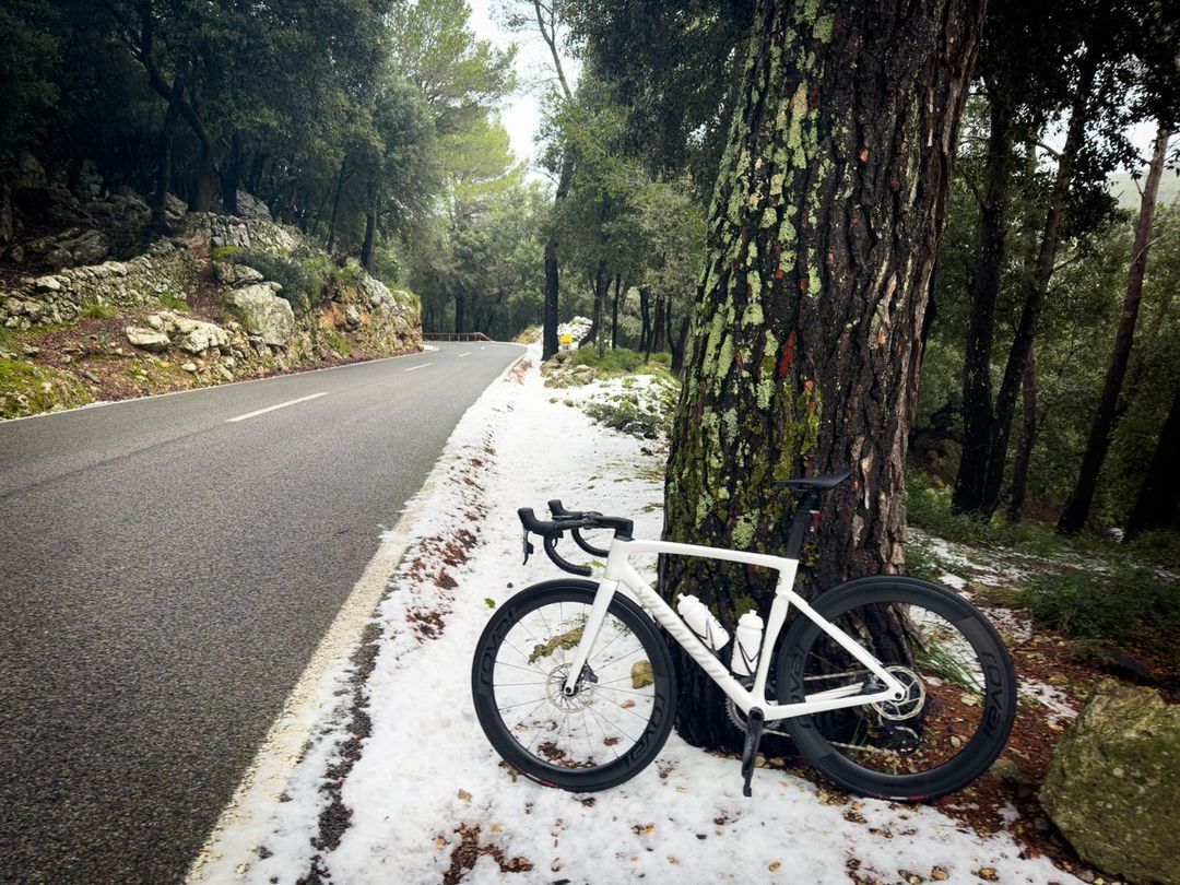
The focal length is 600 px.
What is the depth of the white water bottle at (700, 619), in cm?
233.8
